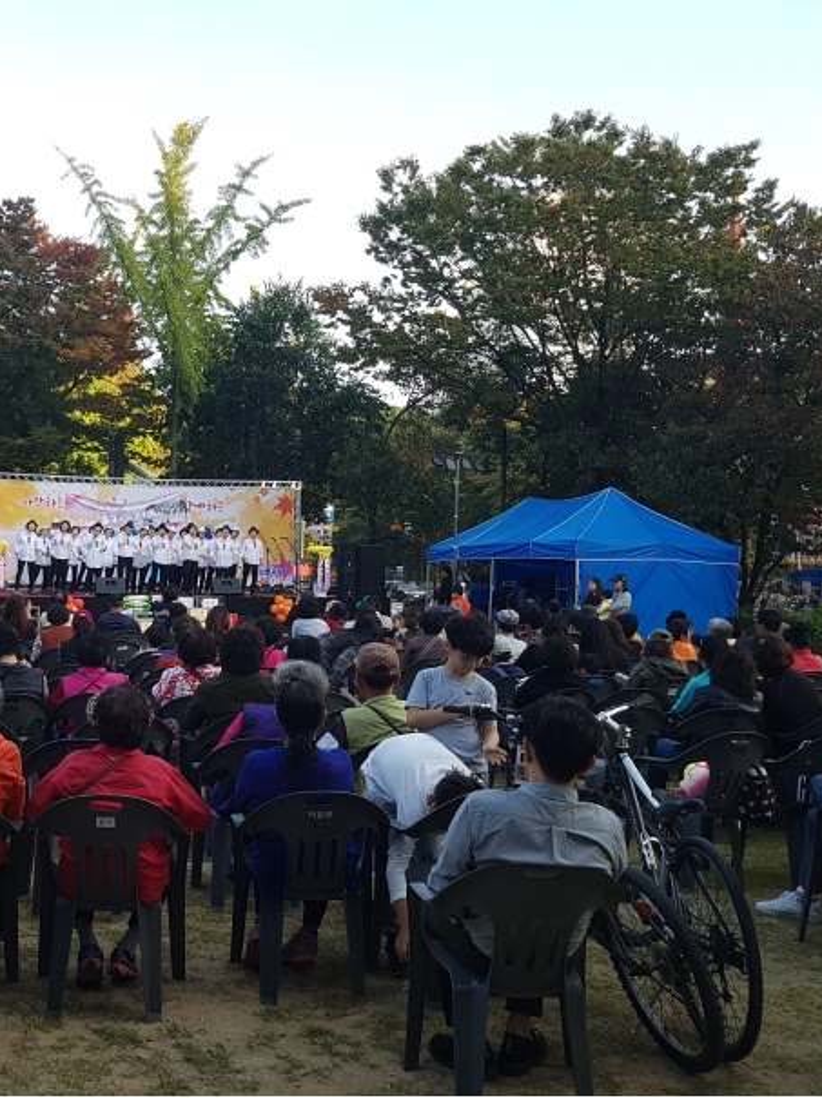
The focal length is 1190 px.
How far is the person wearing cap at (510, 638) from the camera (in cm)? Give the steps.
Edge pixels: (514, 609), (510, 660)
Actual span ≈ 38.6 cm
Span in pixels = √((514 - 510)² + (660 - 609)²) = 51 px
Depth = focal length × actual span / span in pixels = 1190 × 38.6 / 51 = 900.7 cm
